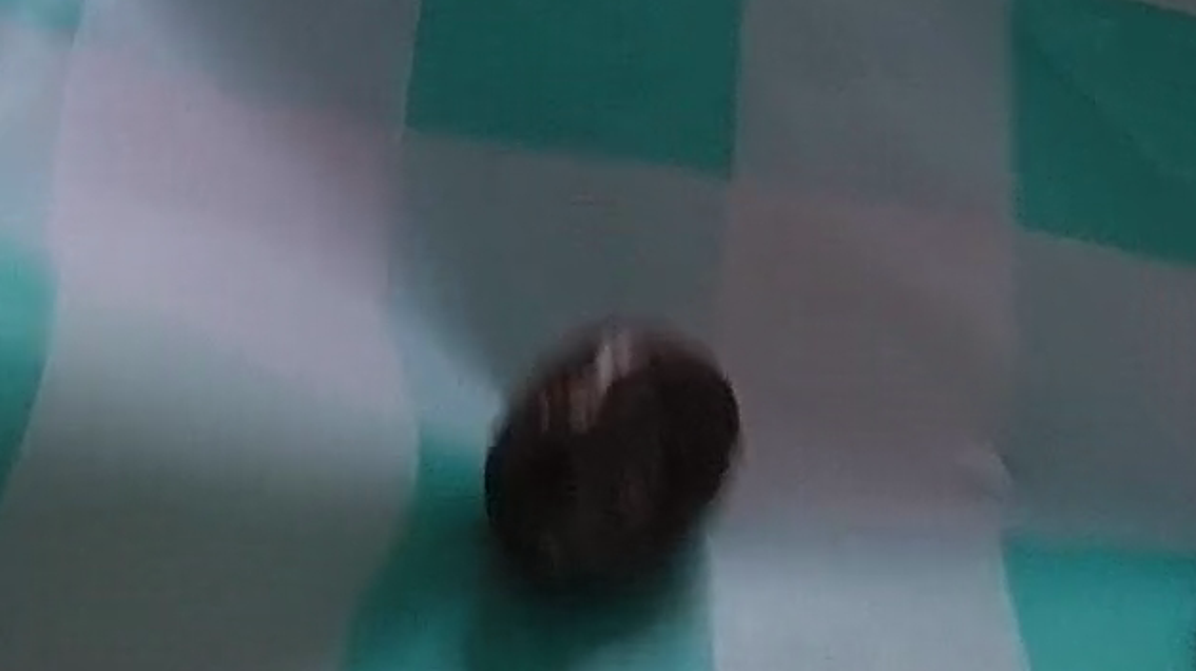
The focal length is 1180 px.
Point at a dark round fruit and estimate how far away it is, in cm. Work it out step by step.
Location: (615, 447)
Endpoints: (519, 576), (693, 344)
Size in pixels = sqrt((693 - 519)^2 + (576 - 344)^2) = 290 px
Real size ≈ 4.2 cm
Depth = focal length * real size / size in pixels = 1180 * 4.2 / 290 = 17.1 cm
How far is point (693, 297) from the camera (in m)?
0.20
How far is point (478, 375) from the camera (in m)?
0.19
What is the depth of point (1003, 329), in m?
0.20
